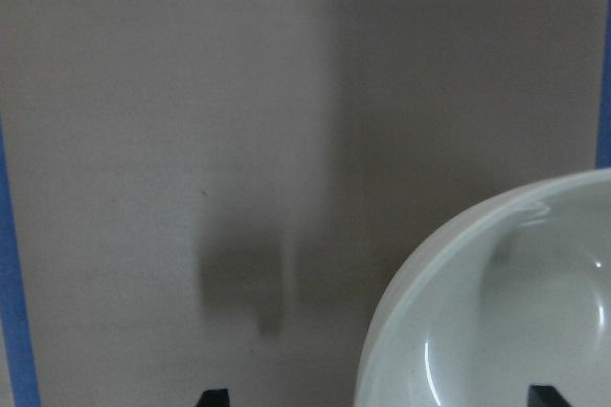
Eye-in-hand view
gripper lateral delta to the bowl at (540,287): Right by 2.9 in.
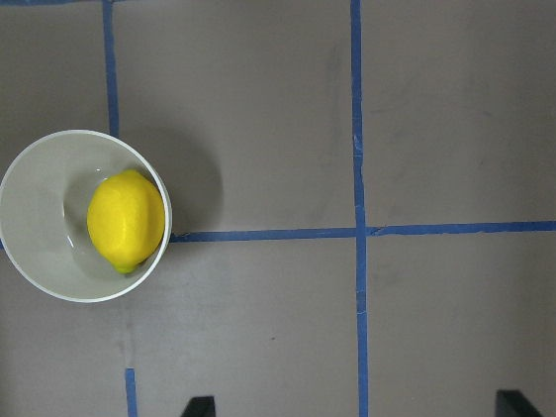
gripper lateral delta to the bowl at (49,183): Left by 10.5 in.
